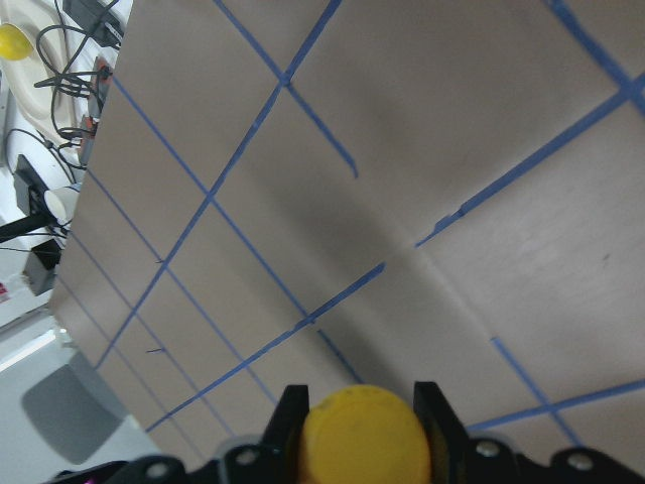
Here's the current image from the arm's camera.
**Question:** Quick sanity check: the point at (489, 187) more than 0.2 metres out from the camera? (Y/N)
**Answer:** Y

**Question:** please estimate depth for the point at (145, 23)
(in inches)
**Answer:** 24.4

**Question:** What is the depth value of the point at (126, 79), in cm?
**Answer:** 69.6

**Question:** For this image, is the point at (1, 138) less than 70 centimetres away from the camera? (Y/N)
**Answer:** N

